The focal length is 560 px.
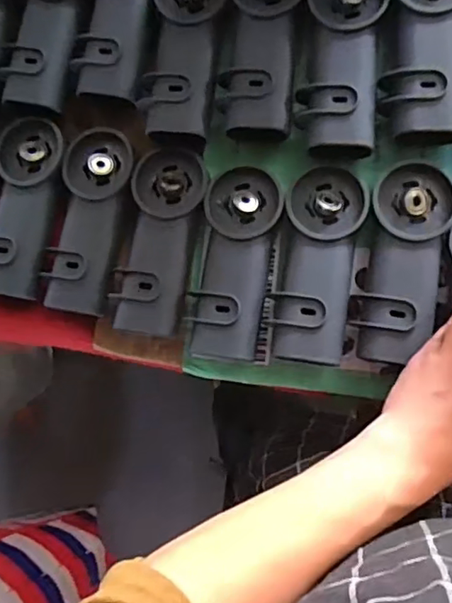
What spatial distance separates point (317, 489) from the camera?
0.336 meters

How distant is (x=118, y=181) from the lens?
0.490 meters

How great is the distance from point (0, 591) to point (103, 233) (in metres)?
0.810

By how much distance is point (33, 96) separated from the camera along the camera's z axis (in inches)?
19.29

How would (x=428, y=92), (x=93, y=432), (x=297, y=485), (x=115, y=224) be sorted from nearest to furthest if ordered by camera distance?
1. (x=297, y=485)
2. (x=428, y=92)
3. (x=115, y=224)
4. (x=93, y=432)

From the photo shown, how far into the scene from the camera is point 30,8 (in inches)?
19.58

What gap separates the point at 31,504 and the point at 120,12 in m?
1.101

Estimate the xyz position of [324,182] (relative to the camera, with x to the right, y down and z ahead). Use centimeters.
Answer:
(8.2, -10.0, 46.1)

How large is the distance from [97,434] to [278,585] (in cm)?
111.0

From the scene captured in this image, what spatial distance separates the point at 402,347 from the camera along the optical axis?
16.85 inches

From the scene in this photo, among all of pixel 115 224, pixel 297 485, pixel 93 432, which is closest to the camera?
pixel 297 485

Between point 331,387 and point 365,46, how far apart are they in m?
0.286

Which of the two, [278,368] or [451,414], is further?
[278,368]

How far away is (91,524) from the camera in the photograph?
124.9 centimetres

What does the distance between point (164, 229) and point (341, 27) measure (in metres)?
0.223

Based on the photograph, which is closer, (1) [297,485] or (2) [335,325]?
(1) [297,485]

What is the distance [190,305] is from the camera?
0.491 meters

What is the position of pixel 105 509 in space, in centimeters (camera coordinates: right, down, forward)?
(-28.1, 48.3, 133.3)

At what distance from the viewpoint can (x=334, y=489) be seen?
334mm

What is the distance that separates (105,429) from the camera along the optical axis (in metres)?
1.347

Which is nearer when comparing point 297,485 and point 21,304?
point 297,485

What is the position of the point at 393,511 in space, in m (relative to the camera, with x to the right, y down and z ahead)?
(0.097, 0.120, 0.328)

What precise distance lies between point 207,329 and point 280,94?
0.666ft
